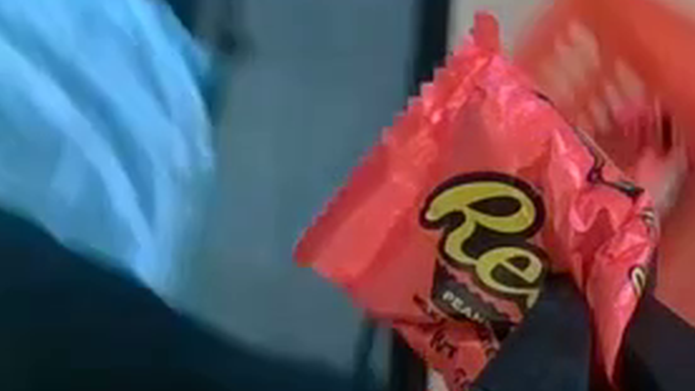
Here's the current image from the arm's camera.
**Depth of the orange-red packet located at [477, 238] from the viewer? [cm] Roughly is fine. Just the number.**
11

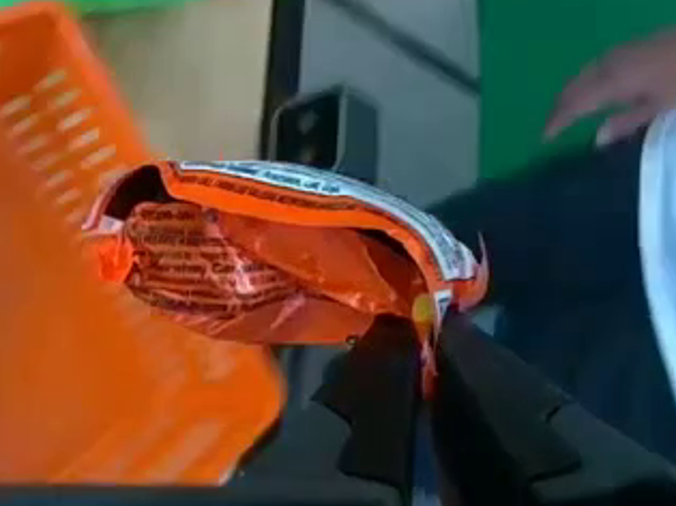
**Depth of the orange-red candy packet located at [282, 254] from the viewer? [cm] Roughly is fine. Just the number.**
11

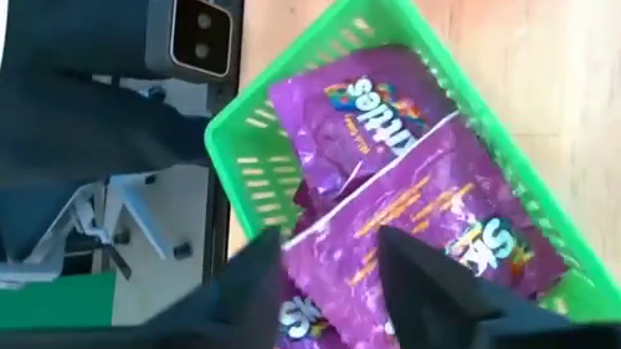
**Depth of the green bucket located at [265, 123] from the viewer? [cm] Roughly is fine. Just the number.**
20

